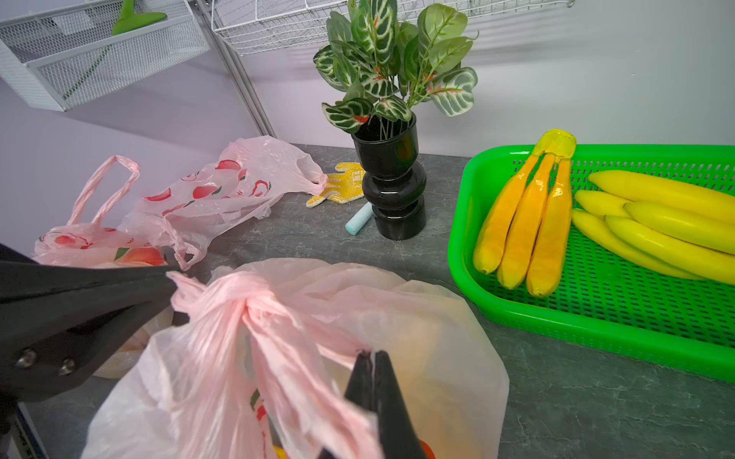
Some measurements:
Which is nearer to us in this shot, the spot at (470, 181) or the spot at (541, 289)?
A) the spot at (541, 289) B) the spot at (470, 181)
A) the spot at (541, 289)

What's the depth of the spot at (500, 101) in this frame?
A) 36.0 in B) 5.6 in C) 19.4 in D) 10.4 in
C) 19.4 in

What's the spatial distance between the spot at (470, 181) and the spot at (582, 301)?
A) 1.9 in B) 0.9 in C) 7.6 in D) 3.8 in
C) 7.6 in

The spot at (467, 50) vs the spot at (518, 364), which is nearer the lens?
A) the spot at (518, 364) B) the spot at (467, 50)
B) the spot at (467, 50)

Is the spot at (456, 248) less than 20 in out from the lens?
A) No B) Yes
B) Yes

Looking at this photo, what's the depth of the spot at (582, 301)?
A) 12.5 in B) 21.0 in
A) 12.5 in

